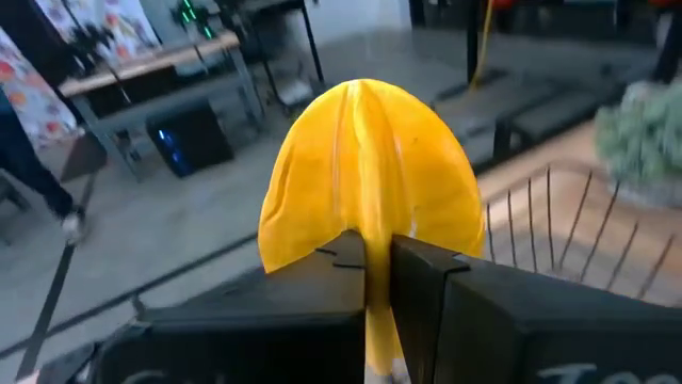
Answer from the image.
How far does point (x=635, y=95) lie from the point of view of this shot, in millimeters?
406 millimeters
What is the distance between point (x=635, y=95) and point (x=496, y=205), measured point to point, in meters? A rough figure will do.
0.21 meters
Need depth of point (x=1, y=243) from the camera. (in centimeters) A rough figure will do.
216 centimeters
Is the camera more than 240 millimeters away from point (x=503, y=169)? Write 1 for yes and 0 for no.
1
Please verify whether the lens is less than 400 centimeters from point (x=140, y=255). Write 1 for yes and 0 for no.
1
